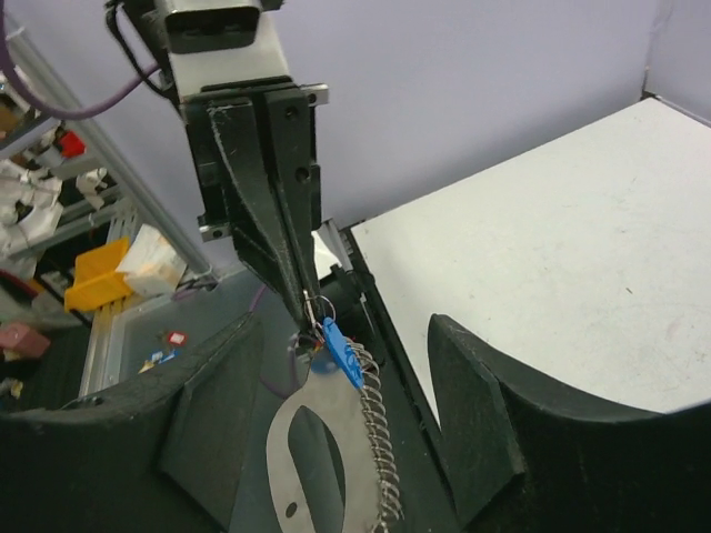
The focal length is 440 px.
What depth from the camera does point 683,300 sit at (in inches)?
24.37

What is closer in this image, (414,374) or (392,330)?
(414,374)

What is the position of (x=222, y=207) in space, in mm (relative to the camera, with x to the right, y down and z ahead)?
(-79, -35, 265)

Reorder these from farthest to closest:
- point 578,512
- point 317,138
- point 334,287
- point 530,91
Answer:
point 530,91, point 317,138, point 334,287, point 578,512

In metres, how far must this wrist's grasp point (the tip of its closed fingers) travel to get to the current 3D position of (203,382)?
0.068

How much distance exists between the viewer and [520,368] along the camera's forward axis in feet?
0.302

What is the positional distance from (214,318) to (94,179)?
27.23 inches

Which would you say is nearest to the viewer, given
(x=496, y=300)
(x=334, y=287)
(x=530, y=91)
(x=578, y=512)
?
(x=578, y=512)

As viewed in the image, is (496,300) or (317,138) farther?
(317,138)

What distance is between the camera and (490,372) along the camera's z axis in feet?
0.294

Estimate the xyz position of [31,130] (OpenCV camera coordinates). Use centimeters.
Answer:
(-58.4, -24.4, 78.5)

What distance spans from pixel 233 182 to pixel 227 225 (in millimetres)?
54

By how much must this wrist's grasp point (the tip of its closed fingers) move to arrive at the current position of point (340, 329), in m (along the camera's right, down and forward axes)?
(-0.018, 0.087, 0.571)

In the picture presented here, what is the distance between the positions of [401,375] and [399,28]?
1.878 feet

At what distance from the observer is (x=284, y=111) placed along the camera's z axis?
225 mm

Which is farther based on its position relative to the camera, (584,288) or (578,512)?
(584,288)

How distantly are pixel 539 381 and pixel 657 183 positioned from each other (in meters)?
0.865

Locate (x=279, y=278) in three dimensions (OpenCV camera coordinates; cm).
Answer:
(-4.0, 0.7, 23.8)

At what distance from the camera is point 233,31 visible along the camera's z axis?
0.204 m

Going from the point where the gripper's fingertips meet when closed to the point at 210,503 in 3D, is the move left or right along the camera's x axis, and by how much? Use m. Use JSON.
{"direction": "left", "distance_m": 0.027}

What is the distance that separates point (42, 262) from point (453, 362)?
158.2 centimetres

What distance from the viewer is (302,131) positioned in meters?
0.229

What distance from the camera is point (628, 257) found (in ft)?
2.269

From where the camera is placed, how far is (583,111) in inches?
37.72

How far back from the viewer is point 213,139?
22.2cm

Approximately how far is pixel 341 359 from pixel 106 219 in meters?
1.273

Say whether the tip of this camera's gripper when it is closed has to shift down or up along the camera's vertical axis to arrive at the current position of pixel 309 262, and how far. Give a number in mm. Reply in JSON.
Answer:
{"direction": "up", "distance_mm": 20}
